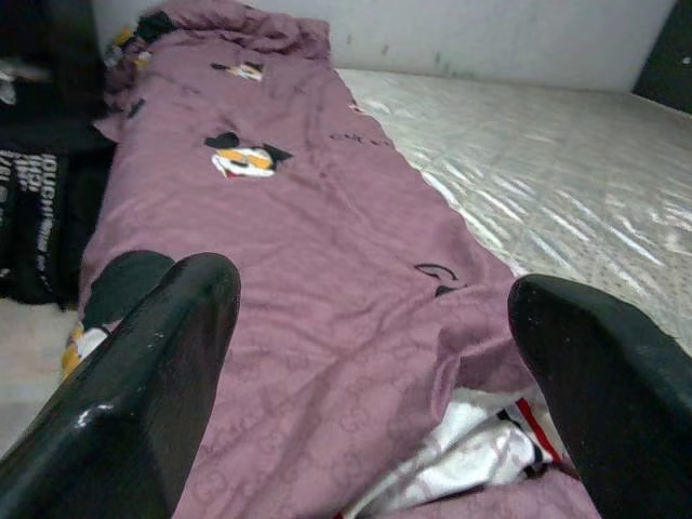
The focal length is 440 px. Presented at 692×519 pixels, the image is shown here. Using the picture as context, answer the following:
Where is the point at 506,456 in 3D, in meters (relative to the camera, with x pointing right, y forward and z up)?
(0.100, 0.278, -0.126)

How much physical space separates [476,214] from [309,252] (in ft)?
0.99

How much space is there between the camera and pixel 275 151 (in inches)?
26.56

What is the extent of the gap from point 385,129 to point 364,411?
2.510 ft

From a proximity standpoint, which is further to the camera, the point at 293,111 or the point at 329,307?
the point at 293,111

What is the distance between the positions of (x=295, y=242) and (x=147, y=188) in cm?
21.3

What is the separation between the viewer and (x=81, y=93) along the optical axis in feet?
3.16

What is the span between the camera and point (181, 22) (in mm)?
1089

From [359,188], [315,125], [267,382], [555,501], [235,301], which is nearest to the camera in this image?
[235,301]

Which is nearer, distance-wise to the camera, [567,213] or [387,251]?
[387,251]

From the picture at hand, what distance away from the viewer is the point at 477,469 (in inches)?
10.49

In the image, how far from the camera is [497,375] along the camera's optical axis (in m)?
0.28

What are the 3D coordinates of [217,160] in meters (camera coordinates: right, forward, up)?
(-0.188, 0.627, 0.142)

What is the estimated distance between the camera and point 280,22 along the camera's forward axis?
3.796 feet

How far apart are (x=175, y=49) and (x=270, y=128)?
508 mm

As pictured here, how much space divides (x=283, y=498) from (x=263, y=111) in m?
0.73

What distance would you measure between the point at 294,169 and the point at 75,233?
0.54m

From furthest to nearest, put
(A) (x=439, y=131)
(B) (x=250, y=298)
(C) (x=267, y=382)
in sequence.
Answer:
1. (A) (x=439, y=131)
2. (B) (x=250, y=298)
3. (C) (x=267, y=382)

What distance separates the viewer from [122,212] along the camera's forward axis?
497 mm

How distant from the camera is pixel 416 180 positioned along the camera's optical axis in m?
0.65

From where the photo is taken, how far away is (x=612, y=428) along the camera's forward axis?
0.225ft

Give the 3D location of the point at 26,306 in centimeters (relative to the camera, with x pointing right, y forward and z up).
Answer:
(-66.8, 90.2, -9.7)

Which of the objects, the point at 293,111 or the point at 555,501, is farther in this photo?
the point at 293,111
